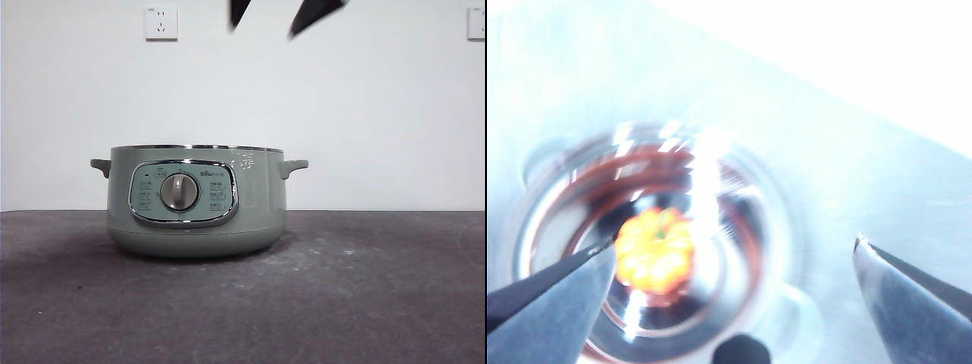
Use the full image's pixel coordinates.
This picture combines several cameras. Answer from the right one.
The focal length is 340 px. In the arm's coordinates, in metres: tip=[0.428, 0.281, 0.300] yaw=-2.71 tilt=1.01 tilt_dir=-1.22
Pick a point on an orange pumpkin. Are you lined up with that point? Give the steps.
Orange pumpkin: at (655, 251)
Where the gripper would land, going straight down: (701, 342)
Error right in the picture ≈ -0.047 m
Error up in the picture ≈ 0.071 m
Picture right, in the arm's axes = (cos(yaw), sin(yaw)) = (cos(-2.71), sin(-2.71)) = (-0.908, -0.418)
Picture up, in the arm's axes = (-sin(yaw), cos(yaw)) = (0.418, -0.908)
Move = error right × picture right + error up × picture up = -0.047 × (-0.908, -0.418) + 0.071 × (0.418, -0.908) = (0.072, -0.045) m
Target = tip + move = (0.428, 0.281) + (0.072, -0.045) = (0.500, 0.236) m
Length of the move = √(0.072² + (-0.045)²) = 0.085 m
Lined up (within 0.02 m)? 0.085 ≥ 0.02, so no
